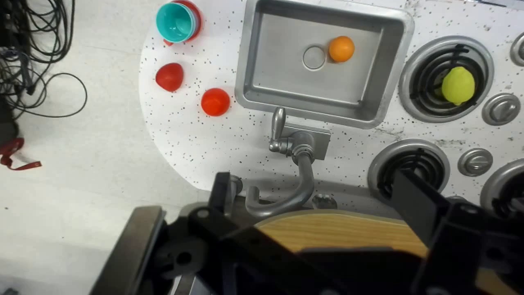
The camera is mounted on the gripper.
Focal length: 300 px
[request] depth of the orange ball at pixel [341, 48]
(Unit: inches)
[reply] 19.4
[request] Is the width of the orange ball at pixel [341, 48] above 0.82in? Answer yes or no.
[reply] yes
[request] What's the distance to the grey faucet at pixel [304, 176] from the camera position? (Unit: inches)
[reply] 15.9
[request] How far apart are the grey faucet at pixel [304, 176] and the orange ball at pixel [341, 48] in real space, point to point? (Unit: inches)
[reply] 9.1
